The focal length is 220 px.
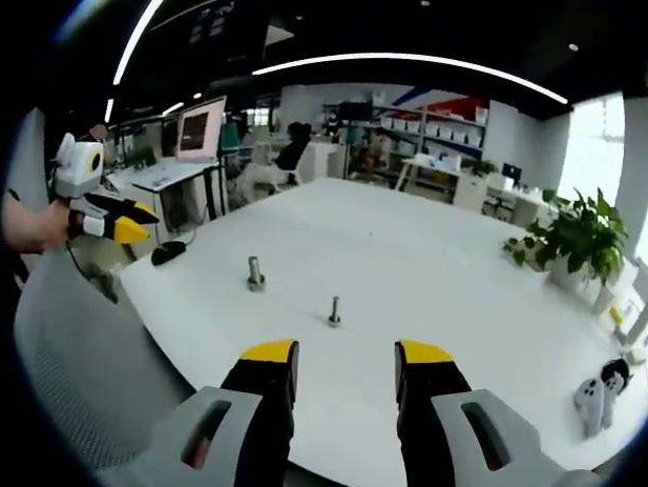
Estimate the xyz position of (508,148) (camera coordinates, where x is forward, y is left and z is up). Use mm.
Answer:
(3393, -4157, 2180)

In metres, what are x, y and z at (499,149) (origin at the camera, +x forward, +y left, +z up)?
(3.540, -3.940, 2.150)

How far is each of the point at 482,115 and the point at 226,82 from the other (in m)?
5.09

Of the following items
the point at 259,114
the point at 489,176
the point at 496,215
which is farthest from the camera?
the point at 259,114

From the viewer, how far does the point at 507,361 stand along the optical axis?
250mm

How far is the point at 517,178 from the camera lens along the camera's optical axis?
2412mm

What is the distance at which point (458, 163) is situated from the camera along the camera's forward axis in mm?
2670

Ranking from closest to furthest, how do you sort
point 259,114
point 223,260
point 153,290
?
1. point 153,290
2. point 223,260
3. point 259,114

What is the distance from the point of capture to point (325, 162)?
150.86 inches

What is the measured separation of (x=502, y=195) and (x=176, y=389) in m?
4.77

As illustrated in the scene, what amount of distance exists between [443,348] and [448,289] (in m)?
0.17

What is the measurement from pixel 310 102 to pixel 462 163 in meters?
4.57

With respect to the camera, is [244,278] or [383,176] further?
[383,176]

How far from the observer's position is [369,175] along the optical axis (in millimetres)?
4655

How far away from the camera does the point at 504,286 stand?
17.22 inches

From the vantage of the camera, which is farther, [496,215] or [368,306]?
[496,215]

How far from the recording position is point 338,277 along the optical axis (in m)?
0.47

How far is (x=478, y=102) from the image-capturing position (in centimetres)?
354.9

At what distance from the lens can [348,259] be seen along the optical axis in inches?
21.00

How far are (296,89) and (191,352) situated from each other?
6.91m

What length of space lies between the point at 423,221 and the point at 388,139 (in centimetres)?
501.0

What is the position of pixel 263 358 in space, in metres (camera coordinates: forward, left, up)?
(0.083, 0.026, -0.048)

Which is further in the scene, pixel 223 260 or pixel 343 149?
pixel 343 149
